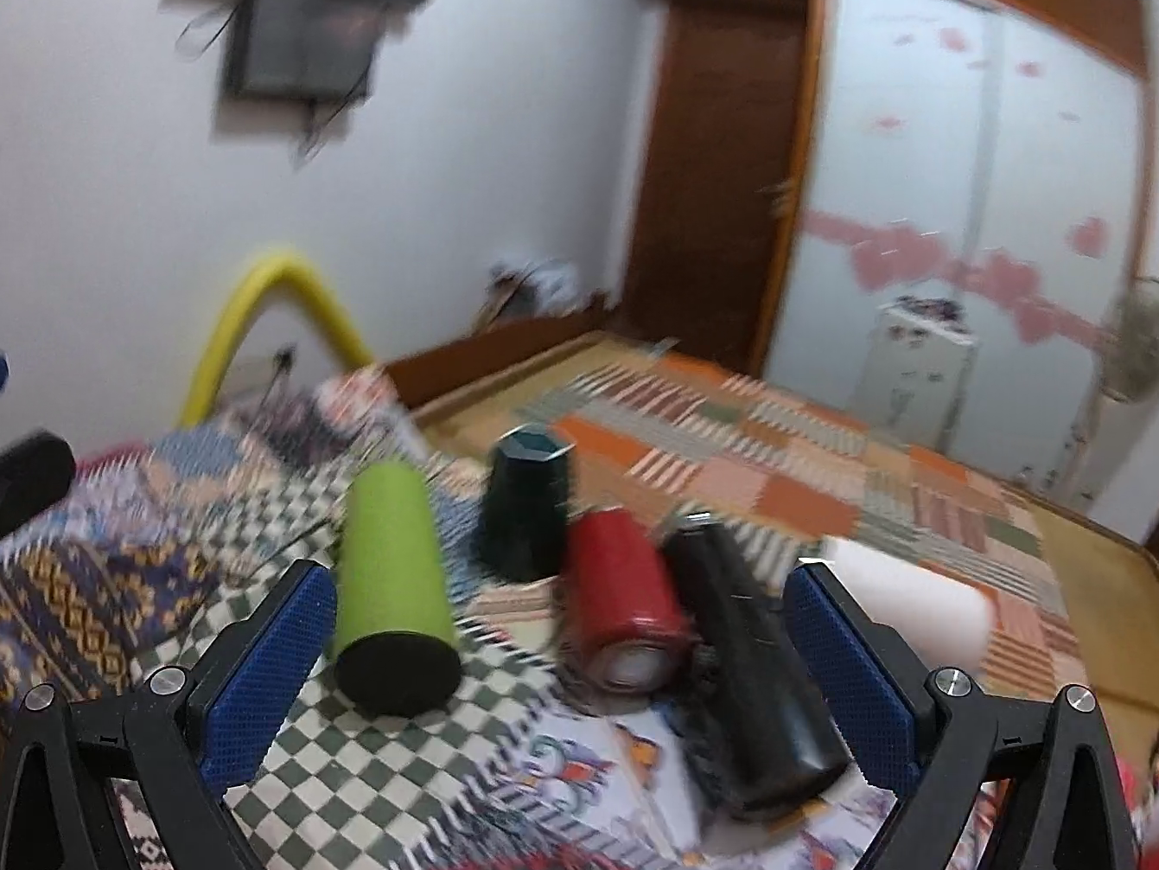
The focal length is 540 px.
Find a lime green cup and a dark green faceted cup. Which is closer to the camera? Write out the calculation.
Lime green cup: pixel (391, 585), depth ≈ 24.6 cm
Dark green faceted cup: pixel (525, 509), depth ≈ 34.4 cm
Comparison: 24.6 < 34.4
Answer: lime green cup
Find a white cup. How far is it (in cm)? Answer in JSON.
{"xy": [908, 607], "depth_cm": 24.9}
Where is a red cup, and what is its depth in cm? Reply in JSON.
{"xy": [625, 607], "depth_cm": 26.6}
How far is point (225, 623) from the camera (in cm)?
24.2
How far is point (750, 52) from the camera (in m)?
2.136
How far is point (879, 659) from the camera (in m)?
0.071
